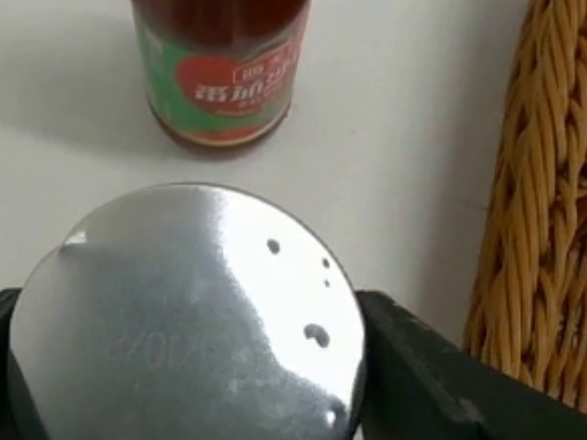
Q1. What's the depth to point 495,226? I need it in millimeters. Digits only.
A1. 274

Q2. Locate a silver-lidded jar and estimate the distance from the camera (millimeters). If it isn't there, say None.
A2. 185,362, 114 mm

